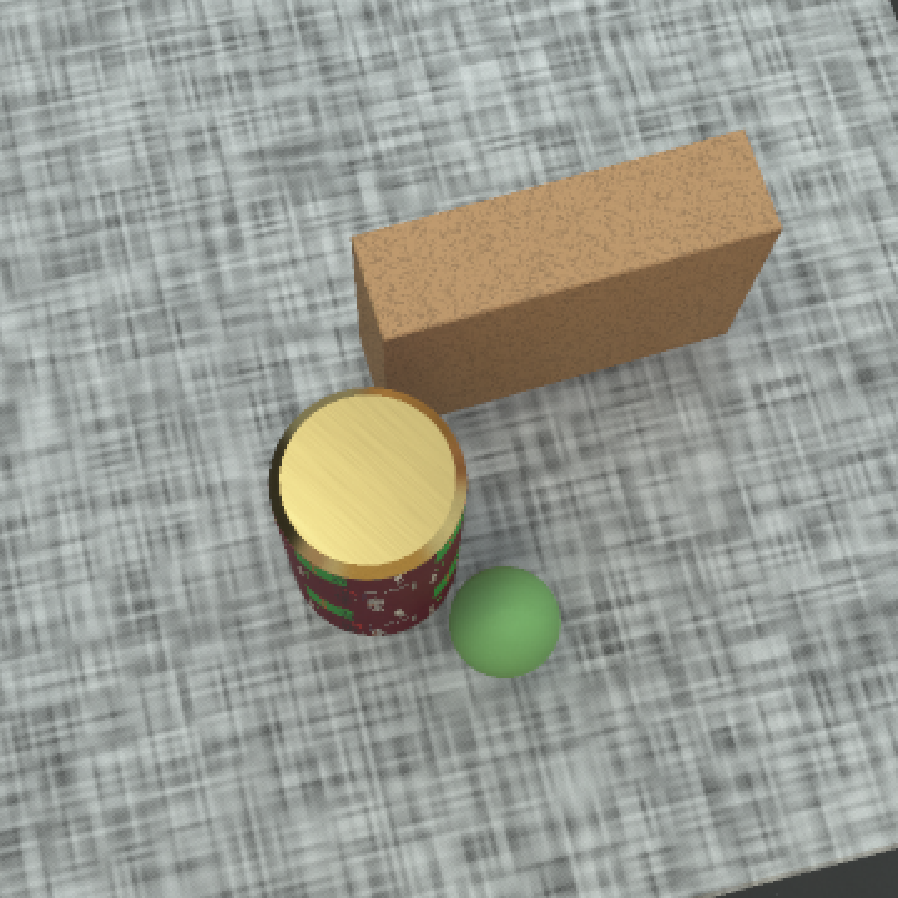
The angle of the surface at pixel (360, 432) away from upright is 90 deg.
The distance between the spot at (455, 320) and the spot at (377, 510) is 7.6 cm.
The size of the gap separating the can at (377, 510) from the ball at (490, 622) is 0.4 cm.
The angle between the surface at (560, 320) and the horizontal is 90 deg.
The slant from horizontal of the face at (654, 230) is 0 deg.
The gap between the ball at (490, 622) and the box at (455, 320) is 7.1 cm.
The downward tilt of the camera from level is 74 deg.
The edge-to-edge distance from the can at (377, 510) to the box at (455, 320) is 1.9 cm.
